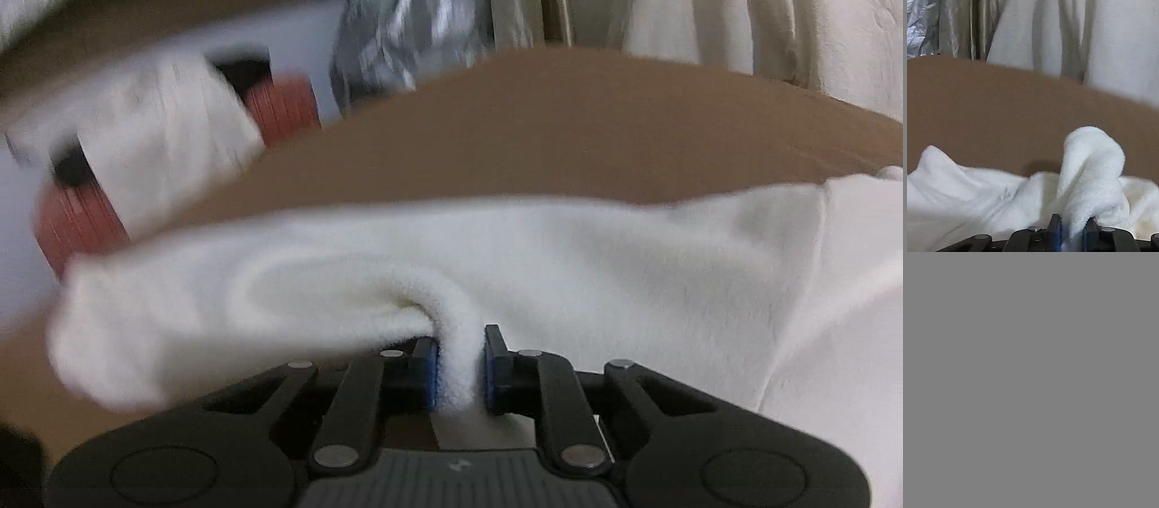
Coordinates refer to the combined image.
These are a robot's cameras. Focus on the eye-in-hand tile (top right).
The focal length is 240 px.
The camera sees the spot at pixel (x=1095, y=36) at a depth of 551mm.
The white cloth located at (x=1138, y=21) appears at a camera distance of 528mm.
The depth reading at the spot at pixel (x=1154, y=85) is 556mm.
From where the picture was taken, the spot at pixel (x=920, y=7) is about 898mm away.
